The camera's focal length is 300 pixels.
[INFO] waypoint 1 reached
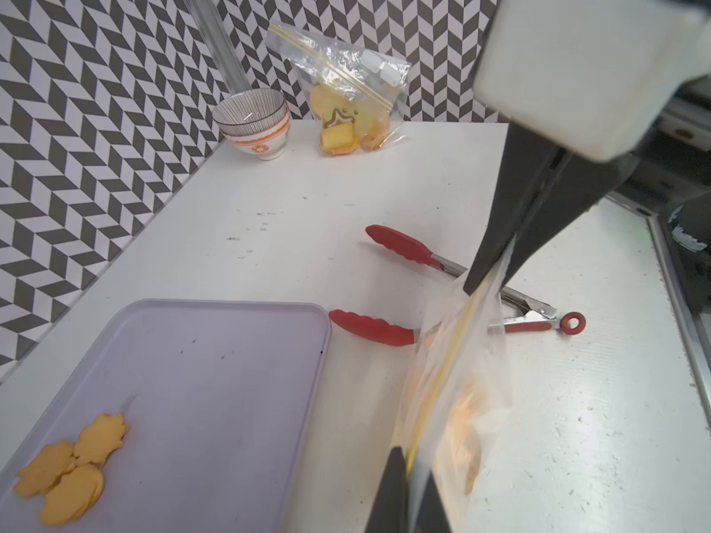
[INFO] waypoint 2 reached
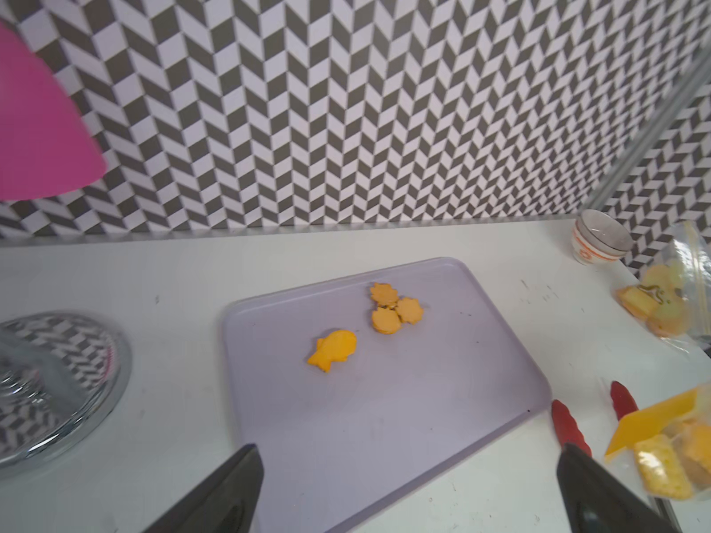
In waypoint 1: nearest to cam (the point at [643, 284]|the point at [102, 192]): point at [643, 284]
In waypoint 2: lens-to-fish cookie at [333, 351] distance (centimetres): 37
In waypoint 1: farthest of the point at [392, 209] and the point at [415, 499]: point at [392, 209]
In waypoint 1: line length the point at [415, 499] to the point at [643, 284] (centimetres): 35
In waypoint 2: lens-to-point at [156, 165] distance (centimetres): 44
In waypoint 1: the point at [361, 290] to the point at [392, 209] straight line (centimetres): 13
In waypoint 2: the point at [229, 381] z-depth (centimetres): 34
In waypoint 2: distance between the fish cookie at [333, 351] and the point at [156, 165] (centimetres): 34
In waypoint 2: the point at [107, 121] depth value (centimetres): 39
